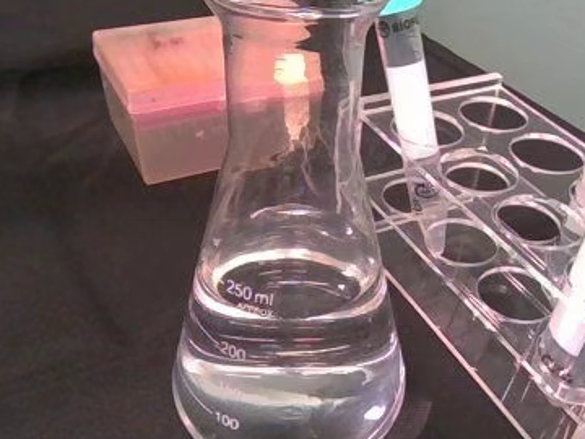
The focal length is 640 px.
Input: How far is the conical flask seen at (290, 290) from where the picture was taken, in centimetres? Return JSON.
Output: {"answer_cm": 18.3}
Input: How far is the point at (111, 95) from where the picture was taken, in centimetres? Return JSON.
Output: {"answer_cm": 36.9}
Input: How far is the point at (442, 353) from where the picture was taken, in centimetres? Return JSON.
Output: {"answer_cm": 26.0}
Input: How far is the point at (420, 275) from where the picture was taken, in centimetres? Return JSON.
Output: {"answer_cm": 28.1}
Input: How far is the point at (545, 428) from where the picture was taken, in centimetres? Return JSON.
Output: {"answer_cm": 21.7}
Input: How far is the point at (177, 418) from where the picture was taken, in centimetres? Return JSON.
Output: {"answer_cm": 23.2}
